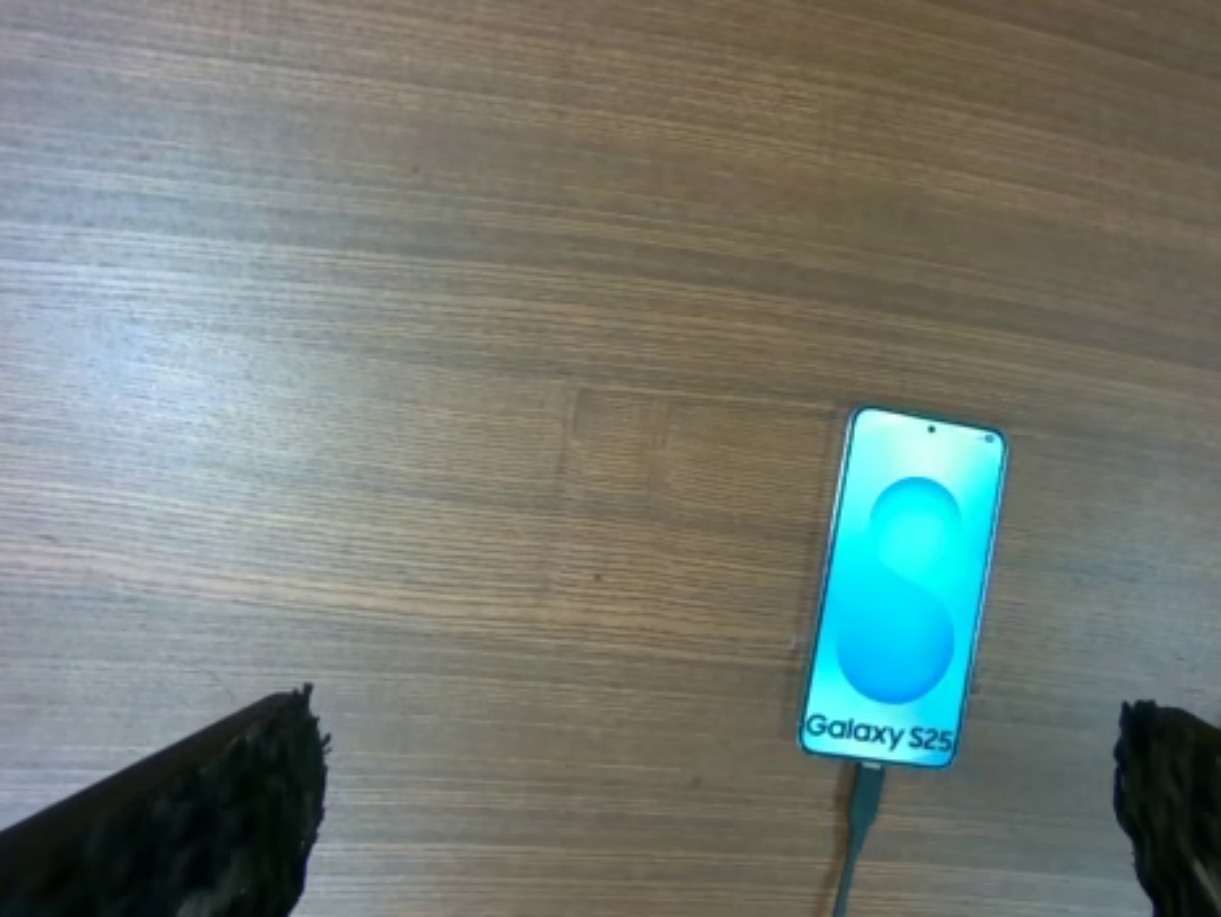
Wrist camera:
What's the physical length of the phone (m)? Around 0.14 metres
the phone broader than 0.029 metres Yes
depth of the phone
In m, please. Around 0.36 metres
